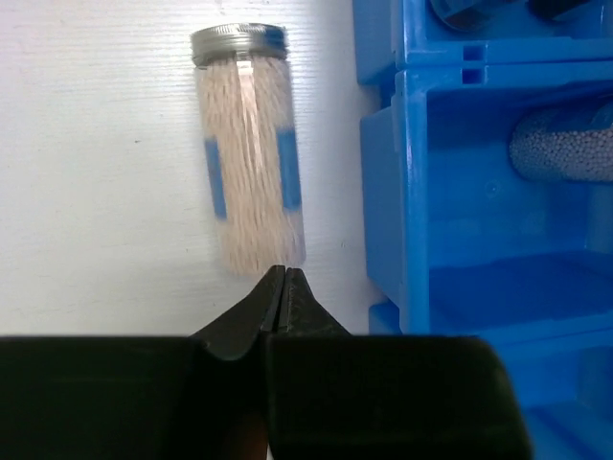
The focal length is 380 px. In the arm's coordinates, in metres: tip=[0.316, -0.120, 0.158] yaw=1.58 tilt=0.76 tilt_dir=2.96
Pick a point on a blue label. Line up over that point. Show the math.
Blue label: at (214, 163)
Going straight down, the gripper lands at: (267, 241)
Error right in the picture: about -0.032 m
Error up in the picture: about 0.047 m
Picture right, in the arm's axes = (cos(yaw), sin(yaw)) = (cos(1.58), sin(1.58)) = (-0.009, 1.000)
Picture up, in the arm's axes = (-sin(yaw), cos(yaw)) = (-1.000, -0.009)
Move = error right * picture right + error up * picture up = -0.032 * (-0.009, 1.000) + 0.047 * (-1.000, -0.009) = (-0.047, -0.032) m
Target = tip + move = (0.316, -0.120) + (-0.047, -0.032) = (0.269, -0.152) m
Distance to move = sqrt((-0.047)^2 + (-0.032)^2) = 0.057 m
Lined up to begin with (within 0.02 m)? 0.057 >= 0.02, so no
